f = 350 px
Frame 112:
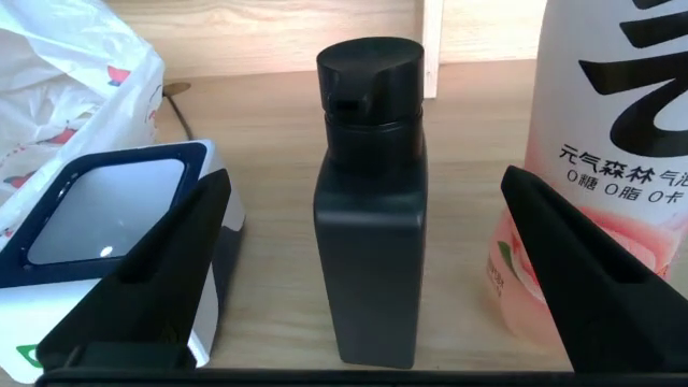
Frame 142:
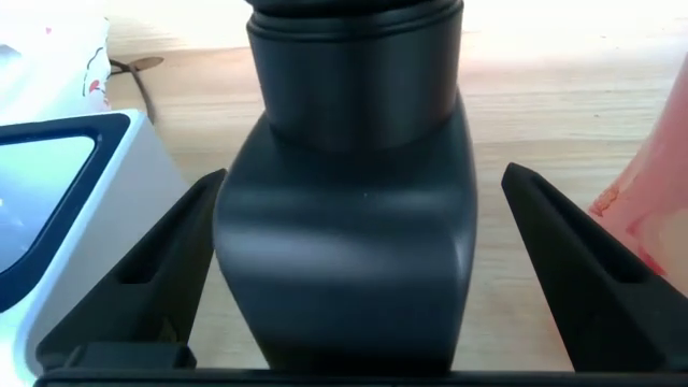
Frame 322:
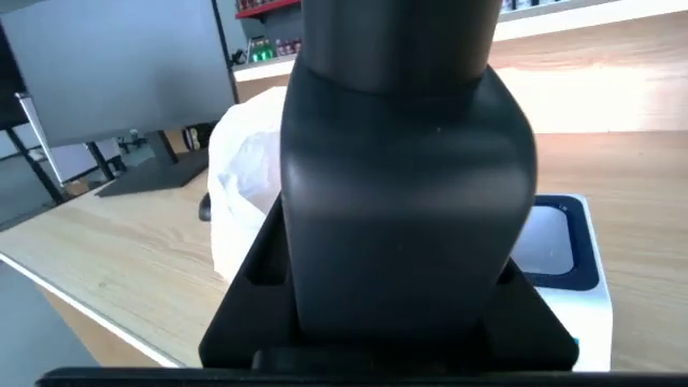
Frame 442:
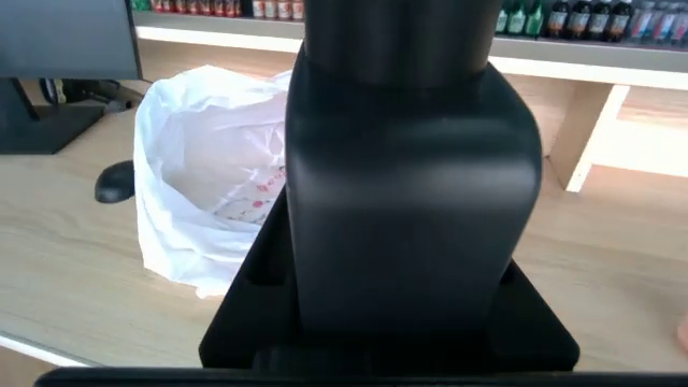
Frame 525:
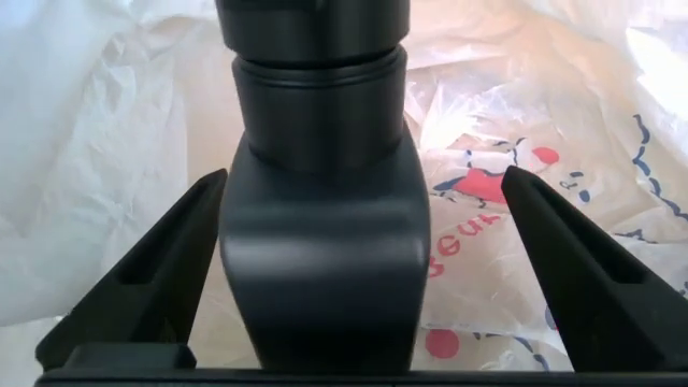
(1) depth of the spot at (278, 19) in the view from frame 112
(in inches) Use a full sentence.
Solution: The distance between the camera and the spot at (278, 19) in the view from frame 112 comes out to 17.7 inches.
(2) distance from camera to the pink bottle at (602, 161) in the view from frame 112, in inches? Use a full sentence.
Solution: The pink bottle at (602, 161) in the view from frame 112 sits 3.9 inches from the camera.
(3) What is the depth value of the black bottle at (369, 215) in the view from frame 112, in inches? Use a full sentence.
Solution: Relative to the camera, the black bottle at (369, 215) in the view from frame 112 sits at a depth of 4.0 inches.
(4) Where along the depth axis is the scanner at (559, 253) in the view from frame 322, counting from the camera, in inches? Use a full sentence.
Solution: Along the camera's viewing axis, the scanner at (559, 253) in the view from frame 322 is 8.8 inches out.
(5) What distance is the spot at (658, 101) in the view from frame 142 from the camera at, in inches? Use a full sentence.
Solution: In camera coordinates, the spot at (658, 101) in the view from frame 142 has a depth of 9.6 inches.
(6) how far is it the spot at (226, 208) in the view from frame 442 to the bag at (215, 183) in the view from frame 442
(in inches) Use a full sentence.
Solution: Taking depth into account, the spot at (226, 208) in the view from frame 442 and the bag at (215, 183) in the view from frame 442 are 2.0 inches apart.
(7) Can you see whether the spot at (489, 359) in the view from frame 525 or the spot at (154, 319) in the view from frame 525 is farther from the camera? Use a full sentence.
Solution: From the camera's viewpoint, the farther of the spot at (489, 359) in the view from frame 525 and the spot at (154, 319) in the view from frame 525 is the spot at (489, 359) in the view from frame 525.
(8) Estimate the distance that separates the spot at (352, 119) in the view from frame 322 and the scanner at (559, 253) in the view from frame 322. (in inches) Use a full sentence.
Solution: The spot at (352, 119) in the view from frame 322 and the scanner at (559, 253) in the view from frame 322 sit about 8.8 inches from each other.
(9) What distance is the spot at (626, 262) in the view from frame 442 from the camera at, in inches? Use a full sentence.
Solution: The scene depth at the spot at (626, 262) in the view from frame 442 is 16.0 inches.
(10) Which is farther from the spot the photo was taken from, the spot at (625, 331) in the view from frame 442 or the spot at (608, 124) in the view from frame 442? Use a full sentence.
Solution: Of the spot at (625, 331) in the view from frame 442 and the spot at (608, 124) in the view from frame 442, the one farther from the camera is the spot at (608, 124) in the view from frame 442.
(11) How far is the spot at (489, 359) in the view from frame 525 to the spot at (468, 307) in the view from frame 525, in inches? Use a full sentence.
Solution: The direct distance between the spot at (489, 359) in the view from frame 525 and the spot at (468, 307) in the view from frame 525 works out to 0.9 inches.
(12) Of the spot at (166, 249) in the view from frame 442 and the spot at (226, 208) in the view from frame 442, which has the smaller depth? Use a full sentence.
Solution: Between the spot at (226, 208) in the view from frame 442 and the spot at (166, 249) in the view from frame 442, the nearer to the camera turns out to be the spot at (166, 249) in the view from frame 442.
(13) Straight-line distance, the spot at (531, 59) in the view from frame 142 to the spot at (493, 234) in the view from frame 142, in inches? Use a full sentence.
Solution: The spot at (531, 59) in the view from frame 142 and the spot at (493, 234) in the view from frame 142 sit about 8.5 inches from each other.
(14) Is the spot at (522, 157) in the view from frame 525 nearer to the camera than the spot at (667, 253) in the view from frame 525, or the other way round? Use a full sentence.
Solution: Of the two, the spot at (667, 253) in the view from frame 525 and the spot at (522, 157) in the view from frame 525, the one nearest the camera is the spot at (667, 253) in the view from frame 525.
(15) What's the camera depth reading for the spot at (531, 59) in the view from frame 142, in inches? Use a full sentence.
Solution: The distance from the camera to the spot at (531, 59) in the view from frame 142 is 12.2 inches.
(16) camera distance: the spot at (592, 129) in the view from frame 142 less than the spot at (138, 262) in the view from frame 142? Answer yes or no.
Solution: no
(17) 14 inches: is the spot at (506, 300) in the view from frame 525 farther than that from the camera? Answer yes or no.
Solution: no
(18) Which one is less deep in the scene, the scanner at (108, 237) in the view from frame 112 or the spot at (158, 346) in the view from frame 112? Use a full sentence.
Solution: Between the scanner at (108, 237) in the view from frame 112 and the spot at (158, 346) in the view from frame 112, the lens is nearest to the spot at (158, 346) in the view from frame 112.
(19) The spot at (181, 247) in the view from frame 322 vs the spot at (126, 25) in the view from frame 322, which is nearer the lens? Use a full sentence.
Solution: Of the spot at (181, 247) in the view from frame 322 and the spot at (126, 25) in the view from frame 322, nearest the camera position is the spot at (181, 247) in the view from frame 322.
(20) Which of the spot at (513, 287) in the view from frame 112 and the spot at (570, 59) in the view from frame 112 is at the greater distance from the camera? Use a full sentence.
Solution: For the spot at (513, 287) in the view from frame 112 versus the spot at (570, 59) in the view from frame 112, the deeper object is the spot at (513, 287) in the view from frame 112.
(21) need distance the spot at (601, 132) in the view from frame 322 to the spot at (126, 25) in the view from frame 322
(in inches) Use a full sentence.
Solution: Measured point to point, the spot at (601, 132) in the view from frame 322 and the spot at (126, 25) in the view from frame 322 are 34.1 inches apart.
